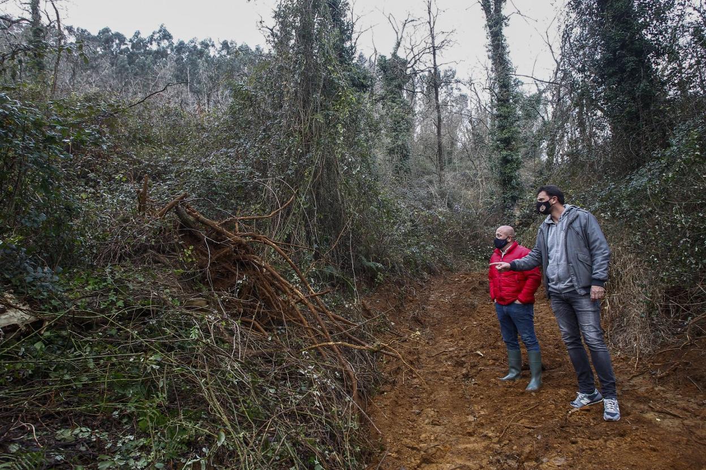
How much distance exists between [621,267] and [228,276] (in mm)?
5020

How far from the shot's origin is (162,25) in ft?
127

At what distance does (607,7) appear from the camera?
29.5ft

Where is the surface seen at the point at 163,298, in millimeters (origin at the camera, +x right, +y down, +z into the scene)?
(-1604, 539, 3410)

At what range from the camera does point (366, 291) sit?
6789 millimetres

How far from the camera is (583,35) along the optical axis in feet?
31.4

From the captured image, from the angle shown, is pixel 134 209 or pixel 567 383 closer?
pixel 567 383

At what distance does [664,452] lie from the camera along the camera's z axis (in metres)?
2.62

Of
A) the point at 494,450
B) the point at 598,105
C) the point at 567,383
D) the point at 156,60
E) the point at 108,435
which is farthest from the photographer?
the point at 156,60

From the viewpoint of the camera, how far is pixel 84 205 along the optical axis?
4117mm

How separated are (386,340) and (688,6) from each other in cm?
853

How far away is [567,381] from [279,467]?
9.29 ft

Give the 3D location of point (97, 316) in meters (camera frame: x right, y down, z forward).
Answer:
(-1.93, 0.62, 3.03)

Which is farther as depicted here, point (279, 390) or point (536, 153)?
point (536, 153)

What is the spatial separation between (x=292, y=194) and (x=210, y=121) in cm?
417

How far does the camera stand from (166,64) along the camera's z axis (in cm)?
3459

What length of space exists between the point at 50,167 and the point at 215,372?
2.18 meters

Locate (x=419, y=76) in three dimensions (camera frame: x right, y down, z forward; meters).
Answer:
(2.80, -6.68, 16.94)

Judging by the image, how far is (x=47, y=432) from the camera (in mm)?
2225

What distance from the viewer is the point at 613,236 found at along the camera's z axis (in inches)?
238

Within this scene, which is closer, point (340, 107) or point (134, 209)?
point (134, 209)

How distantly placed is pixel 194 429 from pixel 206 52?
1622 inches

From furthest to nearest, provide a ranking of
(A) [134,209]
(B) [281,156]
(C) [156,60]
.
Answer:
(C) [156,60] → (B) [281,156] → (A) [134,209]
